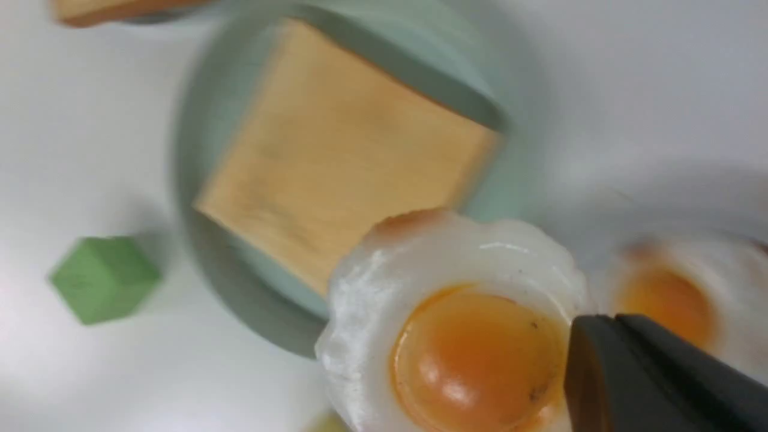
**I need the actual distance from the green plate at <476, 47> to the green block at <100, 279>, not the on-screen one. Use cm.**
approx. 23.1 cm

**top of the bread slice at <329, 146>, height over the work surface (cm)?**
approx. 2.6 cm

